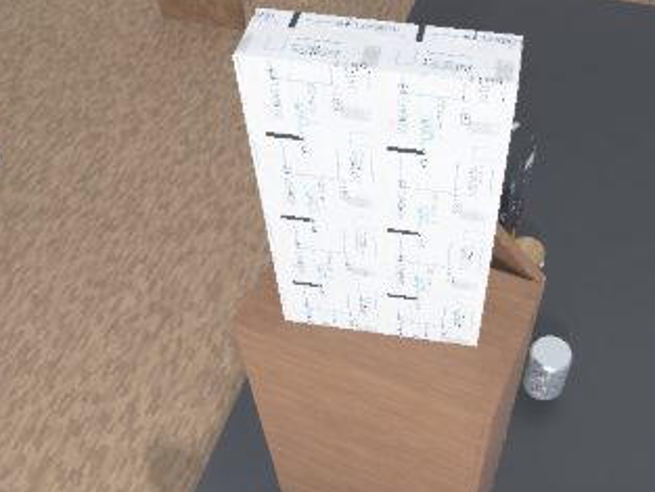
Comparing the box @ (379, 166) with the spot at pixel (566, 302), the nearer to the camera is the box @ (379, 166).
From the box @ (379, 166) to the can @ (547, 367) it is 0.80 m.
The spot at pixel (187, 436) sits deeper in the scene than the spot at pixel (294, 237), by 1.46 m.
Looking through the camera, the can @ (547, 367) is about 1.25 m away.
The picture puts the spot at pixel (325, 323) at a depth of 0.77 m.
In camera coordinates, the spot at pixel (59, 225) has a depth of 2.69 m.
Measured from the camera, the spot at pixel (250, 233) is 2.61 m away.
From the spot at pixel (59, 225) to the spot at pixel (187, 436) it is 0.97 m.
